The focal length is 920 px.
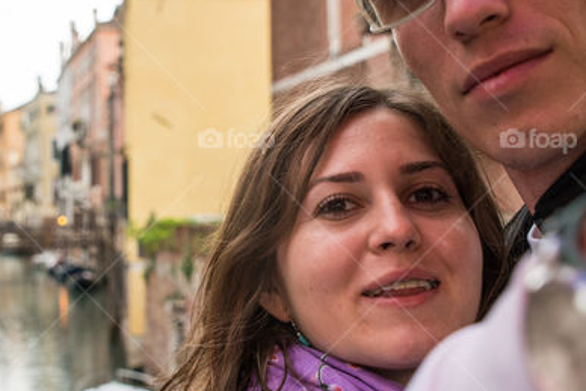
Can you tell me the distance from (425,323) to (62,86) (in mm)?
36997

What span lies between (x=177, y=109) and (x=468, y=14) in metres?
17.9

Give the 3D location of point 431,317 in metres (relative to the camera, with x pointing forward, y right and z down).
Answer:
(1.08, 0.16, 0.14)

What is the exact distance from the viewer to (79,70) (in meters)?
31.9

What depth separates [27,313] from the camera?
89.2ft

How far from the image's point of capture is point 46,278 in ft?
119

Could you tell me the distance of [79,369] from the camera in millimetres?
19391

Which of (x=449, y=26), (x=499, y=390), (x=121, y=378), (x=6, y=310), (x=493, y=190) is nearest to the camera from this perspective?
(x=499, y=390)

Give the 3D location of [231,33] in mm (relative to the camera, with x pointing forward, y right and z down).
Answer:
(18155, -1237, -3226)

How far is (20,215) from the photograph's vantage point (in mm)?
43476

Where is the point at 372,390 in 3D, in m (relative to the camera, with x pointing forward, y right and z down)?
(1.03, 0.09, 0.21)

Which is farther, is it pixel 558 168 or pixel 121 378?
pixel 121 378

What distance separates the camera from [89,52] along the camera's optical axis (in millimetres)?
28780

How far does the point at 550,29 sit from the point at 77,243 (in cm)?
3179

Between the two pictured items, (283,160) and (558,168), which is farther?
(283,160)

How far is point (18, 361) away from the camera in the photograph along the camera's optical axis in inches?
771

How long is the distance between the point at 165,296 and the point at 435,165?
13331mm

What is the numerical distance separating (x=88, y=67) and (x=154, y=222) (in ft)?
48.8

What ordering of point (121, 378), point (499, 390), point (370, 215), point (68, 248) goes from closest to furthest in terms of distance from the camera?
point (499, 390) → point (370, 215) → point (121, 378) → point (68, 248)

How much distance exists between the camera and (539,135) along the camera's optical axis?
0.95 m

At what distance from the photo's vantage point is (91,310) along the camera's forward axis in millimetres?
27758

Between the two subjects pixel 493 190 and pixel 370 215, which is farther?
pixel 493 190

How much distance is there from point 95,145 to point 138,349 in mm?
11235
